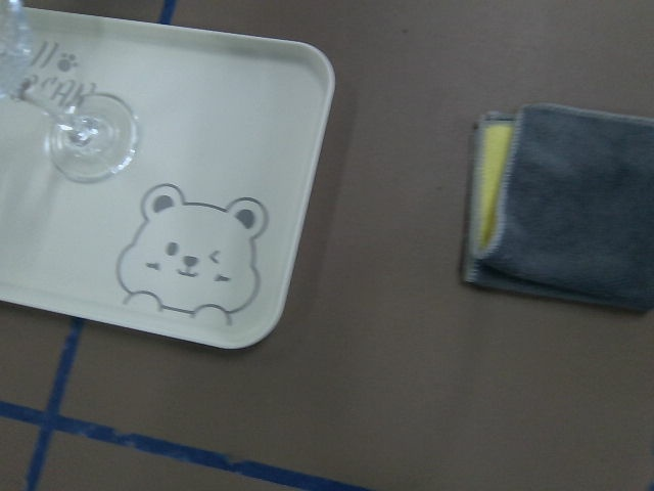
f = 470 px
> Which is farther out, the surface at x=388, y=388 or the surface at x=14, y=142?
the surface at x=14, y=142
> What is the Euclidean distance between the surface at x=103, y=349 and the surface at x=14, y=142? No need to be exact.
7 in
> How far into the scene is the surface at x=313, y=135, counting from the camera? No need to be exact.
13 in
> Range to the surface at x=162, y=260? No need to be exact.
13 in
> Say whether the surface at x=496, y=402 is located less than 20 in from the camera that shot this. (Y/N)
Y
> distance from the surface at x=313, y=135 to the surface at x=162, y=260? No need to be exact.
5 in
